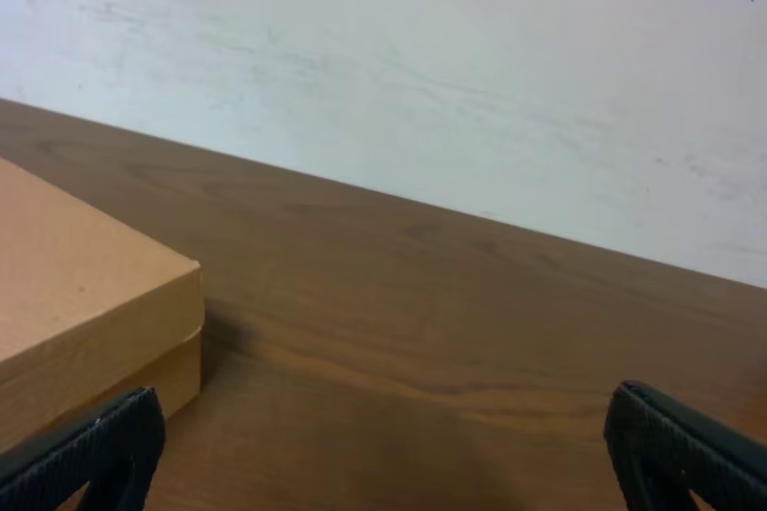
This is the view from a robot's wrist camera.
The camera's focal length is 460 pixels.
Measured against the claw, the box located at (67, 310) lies left.
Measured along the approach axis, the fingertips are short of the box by 9.0 cm.
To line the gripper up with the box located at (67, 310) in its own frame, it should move 13.1 cm to the left and 2.9 cm down.
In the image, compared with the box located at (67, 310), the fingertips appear lower.
